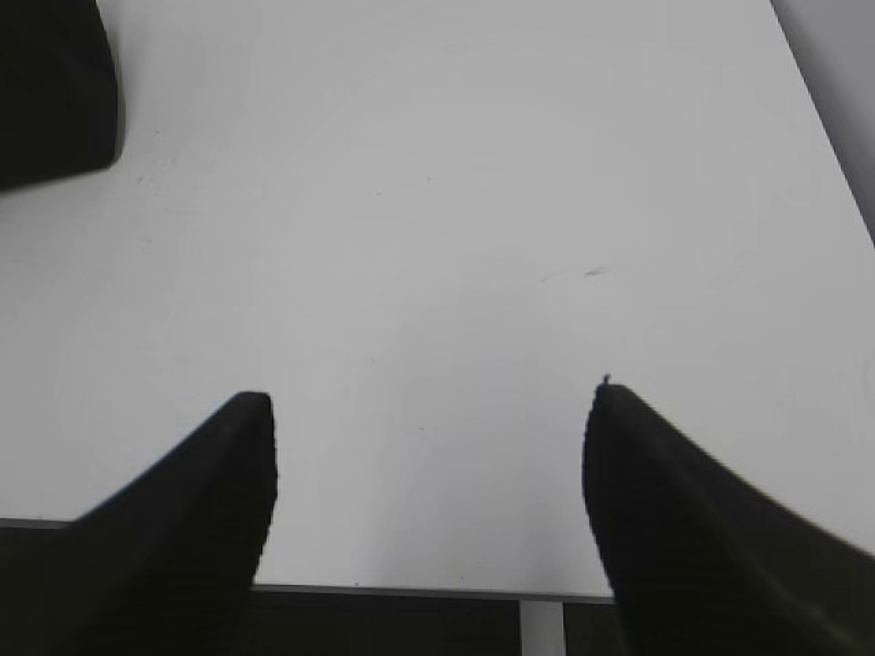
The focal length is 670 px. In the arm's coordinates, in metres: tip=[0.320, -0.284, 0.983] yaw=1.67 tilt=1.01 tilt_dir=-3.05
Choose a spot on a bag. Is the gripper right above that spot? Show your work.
Bag: pixel (48, 89)
Where the gripper would land: (422, 629)
Error right in the picture ≈ -0.221 m
Error up in the picture ≈ 0.285 m
Picture right, in the arm's axes = (cos(yaw), sin(yaw)) = (cos(1.67), sin(1.67)) = (-0.099, 0.995)
Picture up, in the arm's axes = (-sin(yaw), cos(yaw)) = (-0.995, -0.099)
Move = error right · picture right + error up · picture up = -0.221 · (-0.099, 0.995) + 0.285 · (-0.995, -0.099) = (-0.262, -0.248) m
Target = tip + move = (0.320, -0.284) + (-0.262, -0.248) = (0.058, -0.532) m
Distance to move = √((-0.262)² + (-0.248)²) = 0.361 m
Lined up (within 0.02 m)? 0.361 ≥ 0.02, so no
